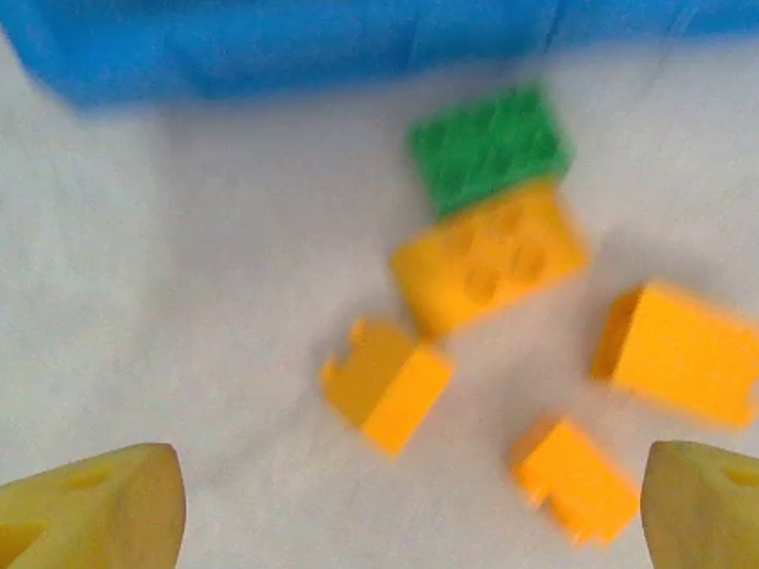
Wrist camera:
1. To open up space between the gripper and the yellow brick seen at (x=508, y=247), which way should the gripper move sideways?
left
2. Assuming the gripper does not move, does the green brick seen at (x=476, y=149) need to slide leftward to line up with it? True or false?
true
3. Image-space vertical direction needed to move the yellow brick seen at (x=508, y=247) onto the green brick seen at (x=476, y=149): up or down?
up
